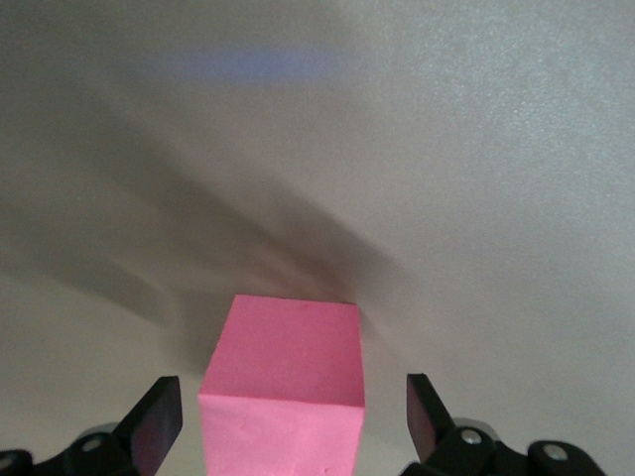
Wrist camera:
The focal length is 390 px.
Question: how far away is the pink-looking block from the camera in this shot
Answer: About 13.2 centimetres.

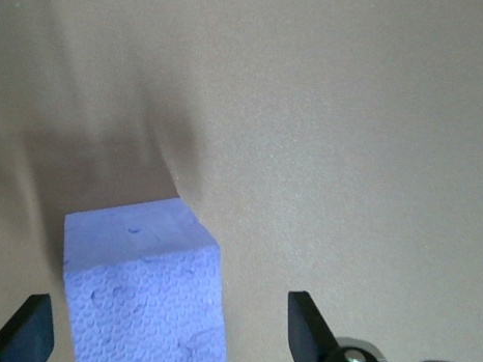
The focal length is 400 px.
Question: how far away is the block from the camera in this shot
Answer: About 15.1 centimetres.

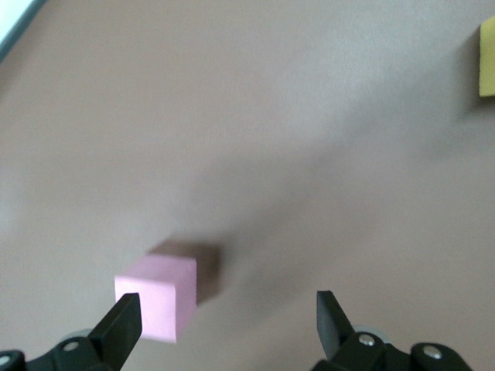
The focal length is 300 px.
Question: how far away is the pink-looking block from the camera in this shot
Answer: About 28.8 centimetres.

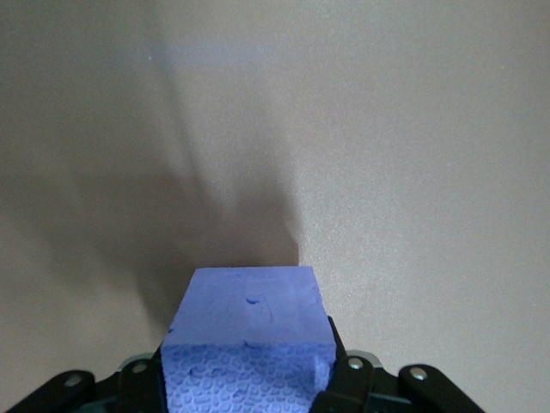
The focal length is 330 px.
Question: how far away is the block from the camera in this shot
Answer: About 10.7 centimetres.

